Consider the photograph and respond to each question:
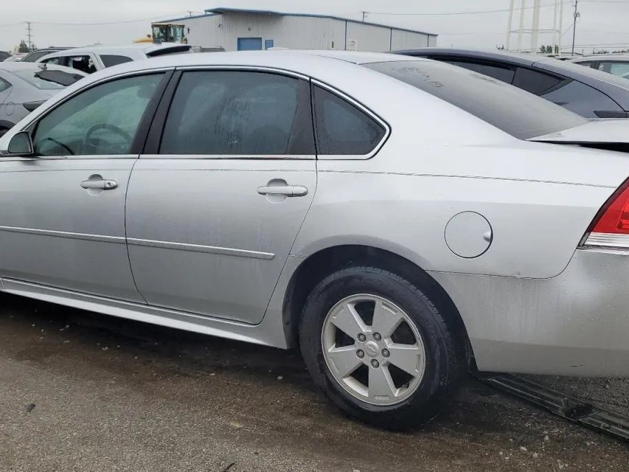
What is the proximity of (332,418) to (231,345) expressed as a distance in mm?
1086

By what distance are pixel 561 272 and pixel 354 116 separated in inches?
42.2

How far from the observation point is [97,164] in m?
3.77

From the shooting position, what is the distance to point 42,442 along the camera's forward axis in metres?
3.05

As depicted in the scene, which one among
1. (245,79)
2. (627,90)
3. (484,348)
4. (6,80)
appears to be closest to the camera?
(484,348)

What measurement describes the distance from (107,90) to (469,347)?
2.39 meters

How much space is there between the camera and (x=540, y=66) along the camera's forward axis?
5920 millimetres

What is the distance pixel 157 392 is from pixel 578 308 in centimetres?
199

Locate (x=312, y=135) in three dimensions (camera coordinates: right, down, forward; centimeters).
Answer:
(-1, -43, 316)

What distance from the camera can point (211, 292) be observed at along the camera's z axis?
341 centimetres

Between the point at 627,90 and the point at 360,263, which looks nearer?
the point at 360,263

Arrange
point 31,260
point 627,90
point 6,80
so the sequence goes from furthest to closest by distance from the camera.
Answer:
point 6,80, point 627,90, point 31,260

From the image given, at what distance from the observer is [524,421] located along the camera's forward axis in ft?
10.4

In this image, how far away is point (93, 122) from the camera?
3.98 meters

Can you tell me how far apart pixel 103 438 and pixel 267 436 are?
697 millimetres

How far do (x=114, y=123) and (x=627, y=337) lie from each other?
8.88 ft

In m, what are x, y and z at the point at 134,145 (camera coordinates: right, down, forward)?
(-0.92, -0.46, 3.70)

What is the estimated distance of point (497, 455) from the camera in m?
2.90

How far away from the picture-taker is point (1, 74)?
967cm

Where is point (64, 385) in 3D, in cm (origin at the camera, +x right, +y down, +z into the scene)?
(-125, 75, 361)

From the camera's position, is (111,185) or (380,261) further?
(111,185)

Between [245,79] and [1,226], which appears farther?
[1,226]

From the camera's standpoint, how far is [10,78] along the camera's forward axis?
9590 millimetres
